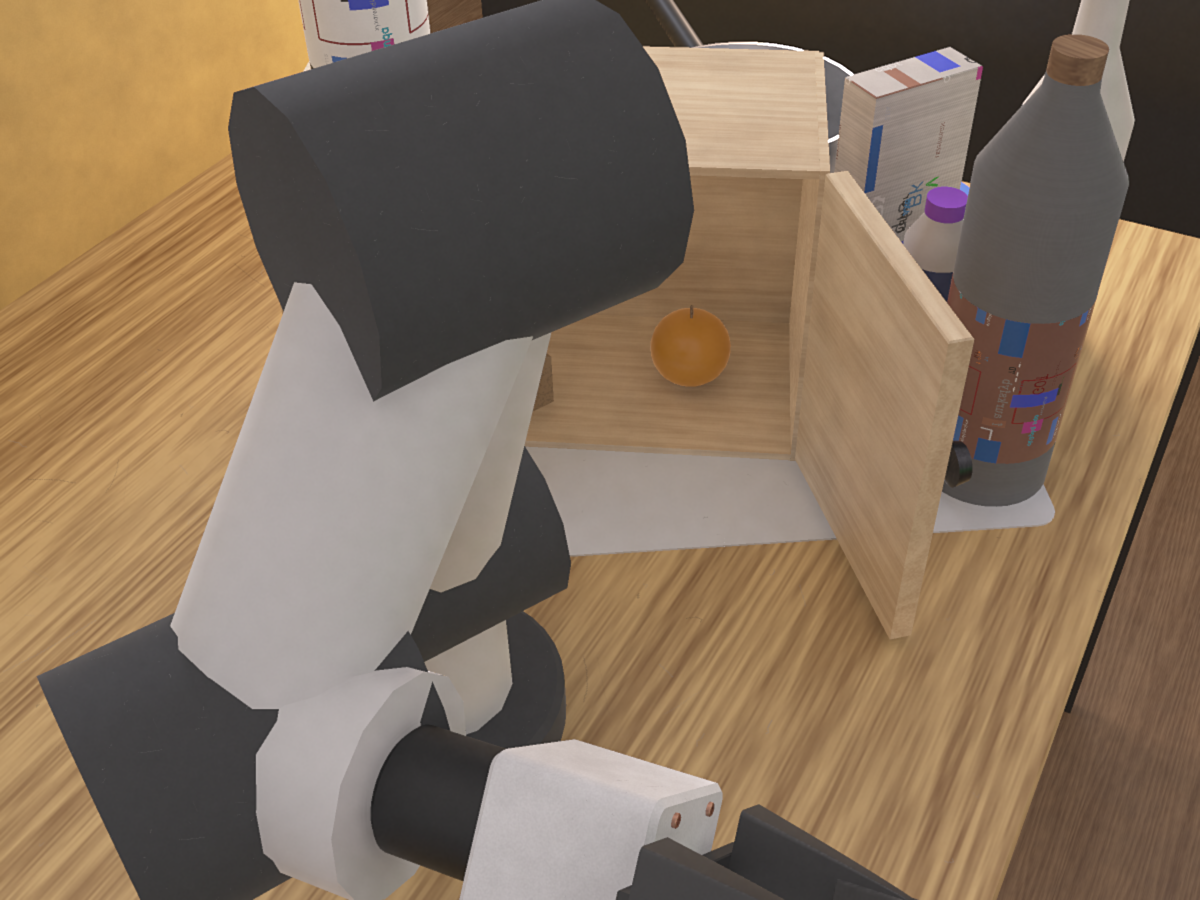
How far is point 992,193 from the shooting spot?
760 mm

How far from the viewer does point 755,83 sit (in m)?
0.86

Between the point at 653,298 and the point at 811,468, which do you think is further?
the point at 653,298

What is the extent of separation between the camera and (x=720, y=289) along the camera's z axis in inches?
40.64

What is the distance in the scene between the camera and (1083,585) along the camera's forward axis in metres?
0.85

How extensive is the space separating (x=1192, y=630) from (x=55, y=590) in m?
1.68

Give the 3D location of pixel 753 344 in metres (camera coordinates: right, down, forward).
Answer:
(0.120, -0.082, 1.028)

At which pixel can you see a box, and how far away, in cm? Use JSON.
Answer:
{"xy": [908, 131], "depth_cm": 100.5}

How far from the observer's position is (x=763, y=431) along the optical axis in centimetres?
95.2

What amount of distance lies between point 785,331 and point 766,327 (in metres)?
0.01

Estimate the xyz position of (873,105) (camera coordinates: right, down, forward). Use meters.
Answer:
(0.202, -0.254, 0.974)

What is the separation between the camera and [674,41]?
1190 mm

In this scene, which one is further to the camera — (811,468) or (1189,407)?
(1189,407)

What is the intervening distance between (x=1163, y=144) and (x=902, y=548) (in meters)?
0.76

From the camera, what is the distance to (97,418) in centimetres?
98.9

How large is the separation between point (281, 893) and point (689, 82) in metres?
0.56

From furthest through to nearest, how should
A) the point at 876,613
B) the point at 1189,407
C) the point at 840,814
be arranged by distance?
the point at 1189,407 > the point at 876,613 > the point at 840,814

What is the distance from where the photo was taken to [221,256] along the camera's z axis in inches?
45.16
